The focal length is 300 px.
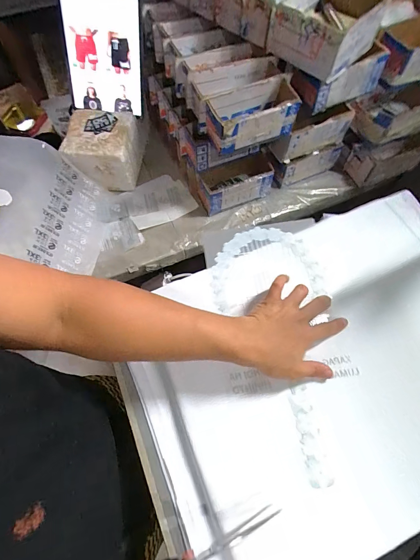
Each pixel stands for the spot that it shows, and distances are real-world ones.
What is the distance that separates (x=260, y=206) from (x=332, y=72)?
0.278 m

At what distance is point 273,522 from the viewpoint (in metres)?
0.347

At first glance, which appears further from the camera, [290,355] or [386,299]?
[386,299]

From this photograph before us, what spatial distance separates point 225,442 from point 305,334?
0.171m

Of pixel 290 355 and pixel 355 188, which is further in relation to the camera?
pixel 355 188

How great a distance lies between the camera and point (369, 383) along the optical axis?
0.413m

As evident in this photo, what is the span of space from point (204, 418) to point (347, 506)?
191mm

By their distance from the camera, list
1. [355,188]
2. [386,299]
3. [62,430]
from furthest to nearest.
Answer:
[355,188], [386,299], [62,430]

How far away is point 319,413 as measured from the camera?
1.294ft

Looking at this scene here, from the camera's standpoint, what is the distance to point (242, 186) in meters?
0.647

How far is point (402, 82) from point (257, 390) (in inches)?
27.01

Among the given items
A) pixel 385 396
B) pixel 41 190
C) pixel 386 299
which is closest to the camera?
pixel 385 396

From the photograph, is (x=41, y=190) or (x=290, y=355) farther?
(x=41, y=190)

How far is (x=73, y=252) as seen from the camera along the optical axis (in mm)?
597

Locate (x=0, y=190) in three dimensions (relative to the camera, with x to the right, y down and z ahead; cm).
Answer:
(-35.5, -15.1, 51.5)

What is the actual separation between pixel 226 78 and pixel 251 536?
0.694m

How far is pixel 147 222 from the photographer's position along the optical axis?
2.217ft

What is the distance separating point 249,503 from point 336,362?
20.5 cm

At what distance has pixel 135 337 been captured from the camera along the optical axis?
0.317 m

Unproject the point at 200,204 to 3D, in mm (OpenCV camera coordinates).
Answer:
(-21, -173, 696)

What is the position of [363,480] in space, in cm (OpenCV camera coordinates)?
(18.4, 24.0, 36.4)

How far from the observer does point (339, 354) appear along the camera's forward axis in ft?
1.401

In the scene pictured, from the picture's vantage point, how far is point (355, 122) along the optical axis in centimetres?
70.1
